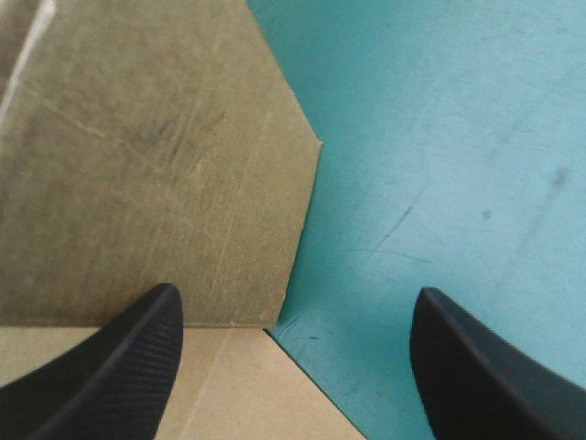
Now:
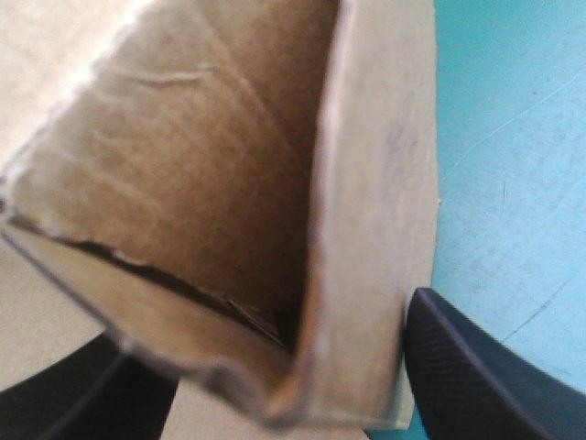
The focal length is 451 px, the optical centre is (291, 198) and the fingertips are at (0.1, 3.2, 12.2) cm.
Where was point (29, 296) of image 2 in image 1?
out of view
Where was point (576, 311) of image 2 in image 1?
[431, 211]
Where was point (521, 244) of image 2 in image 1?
[387, 163]
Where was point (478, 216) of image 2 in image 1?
[352, 145]
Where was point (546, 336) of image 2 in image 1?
[410, 235]
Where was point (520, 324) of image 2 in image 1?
[391, 229]
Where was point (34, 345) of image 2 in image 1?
out of view
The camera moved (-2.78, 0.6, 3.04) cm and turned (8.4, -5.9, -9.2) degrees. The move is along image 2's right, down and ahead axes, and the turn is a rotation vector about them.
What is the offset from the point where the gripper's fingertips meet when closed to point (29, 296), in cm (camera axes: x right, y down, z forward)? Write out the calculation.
Same point in image 1: out of view, so can't triangulate
Depth: about 27.9 cm
Right of the camera: about -16.0 cm
Down from the camera: about 6.0 cm
Offset = (right, down, depth) - fingertips = (-16.0, 6.0, 27.9) - (0.1, 3.2, 12.2) = (-16.1, 2.8, 15.7) cm
Between the fingers? no
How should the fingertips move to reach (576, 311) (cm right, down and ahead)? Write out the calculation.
Same point in image 1: (431, 211)
Lens distortion: small
Without the rotation = (431, 211) rotated by (-8.4, 5.9, 9.2) degrees = (477, 307)
Parallax in x = 477 - 576 = -99 px
Pixels from centre = 477 - 291 = 186 px
Depth = (focal length * move right - pixels from centre * move ahead) / parallax = (451 * (-2.78) - 186 * 3.04) / (-99) = (-1253.78 - 565.44) / (-99) = -1819.22 / (-99) = 18.4 cm
Right of the camera: about 11.5 cm
Down from the camera: about 4.5 cm
Offset = (right, down, depth) - fingertips = (11.5, 4.5, 18.4) - (0.1, 3.2, 12.2) = (11.4, 1.3, 6.2) cm
Between the fingers? no
